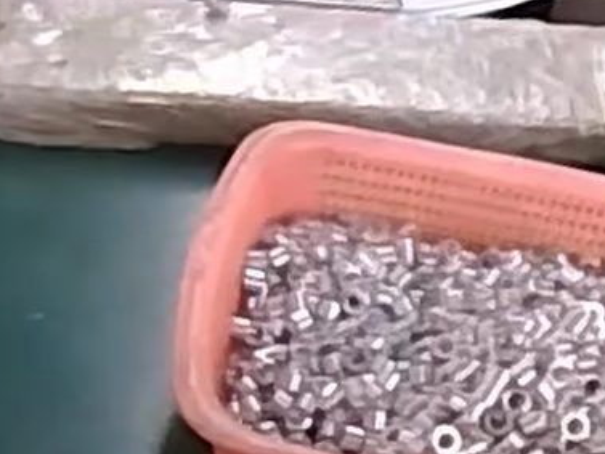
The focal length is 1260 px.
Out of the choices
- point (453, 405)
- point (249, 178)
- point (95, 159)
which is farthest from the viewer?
point (95, 159)

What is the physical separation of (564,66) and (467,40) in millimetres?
59

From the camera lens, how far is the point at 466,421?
21.44 inches

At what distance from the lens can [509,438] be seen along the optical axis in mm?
544

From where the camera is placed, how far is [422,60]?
2.475ft

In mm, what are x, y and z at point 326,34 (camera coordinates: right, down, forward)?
(14, -114, 762)

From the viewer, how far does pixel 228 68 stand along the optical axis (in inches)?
28.52

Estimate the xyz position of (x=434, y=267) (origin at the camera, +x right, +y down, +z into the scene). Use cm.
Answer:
(6.4, 2.0, 62.4)

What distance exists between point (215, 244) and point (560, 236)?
188 mm

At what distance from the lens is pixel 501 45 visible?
2.546 feet

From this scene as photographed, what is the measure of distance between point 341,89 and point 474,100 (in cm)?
7.6

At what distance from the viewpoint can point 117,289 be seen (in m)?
0.629

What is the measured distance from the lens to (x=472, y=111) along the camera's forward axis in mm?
729

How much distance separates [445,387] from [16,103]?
0.959 feet

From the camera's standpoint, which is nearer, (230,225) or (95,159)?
(230,225)

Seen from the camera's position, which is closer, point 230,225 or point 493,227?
point 230,225

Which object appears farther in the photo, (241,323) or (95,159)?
(95,159)

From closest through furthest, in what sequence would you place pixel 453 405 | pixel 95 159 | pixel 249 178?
pixel 453 405 < pixel 249 178 < pixel 95 159

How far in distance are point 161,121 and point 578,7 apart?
0.301 metres

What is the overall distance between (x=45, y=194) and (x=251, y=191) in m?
0.133

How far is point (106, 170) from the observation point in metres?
0.707

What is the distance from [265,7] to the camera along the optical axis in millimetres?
770

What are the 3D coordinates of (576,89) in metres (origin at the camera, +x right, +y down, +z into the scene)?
(0.159, -0.080, 0.752)
